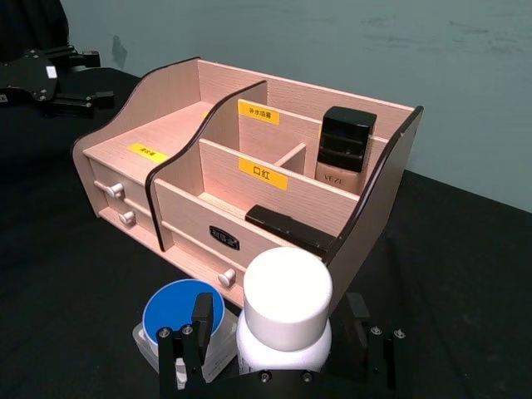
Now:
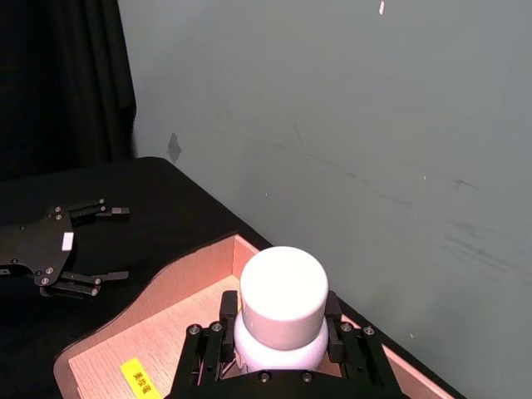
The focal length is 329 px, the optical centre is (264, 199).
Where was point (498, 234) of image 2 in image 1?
[398, 17]
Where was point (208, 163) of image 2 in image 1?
[156, 54]
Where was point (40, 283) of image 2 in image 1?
[38, 98]
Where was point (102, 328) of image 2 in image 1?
[104, 127]
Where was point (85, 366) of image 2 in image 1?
[98, 151]
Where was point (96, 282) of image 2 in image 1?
[87, 99]
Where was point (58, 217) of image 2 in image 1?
[36, 56]
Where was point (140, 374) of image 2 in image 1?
[144, 148]
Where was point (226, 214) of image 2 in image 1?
hidden
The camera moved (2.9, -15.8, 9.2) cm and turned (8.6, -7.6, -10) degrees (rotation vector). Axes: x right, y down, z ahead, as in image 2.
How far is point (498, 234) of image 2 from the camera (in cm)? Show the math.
In image 1: (398, 17)
Lens distortion: small
Corrected for the turn = (398, 17) rotated by (-8.6, 7.6, 10) degrees = (467, 96)
Shift in y = 96 − 234 = -138 px
Pixels from centre = 96 − 199 = -103 px
Depth = (focal length × move down − pixels from centre × move ahead) / shift = (329 × (-15.8) − (-103) × 9.2) / (-138) = (-5198.2 − (-947.6)) / (-138) = -4250.6 / (-138) = 30.8 cm
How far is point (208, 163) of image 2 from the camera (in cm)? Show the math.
In image 1: (156, 54)
Lens distortion: small
Corrected for the turn = (156, 54) rotated by (-8.6, 7.6, 10) degrees = (227, 101)
Shift in y = 101 − 163 = -62 px
Pixels from centre = 101 − 199 = -98 px
Depth = (focal length × move down − pixels from centre × move ahead) / shift = (329 × (-15.8) − (-98) × 9.2) / (-62) = (-5198.2 − (-901.6)) / (-62) = -4296.6 / (-62) = 69.3 cm
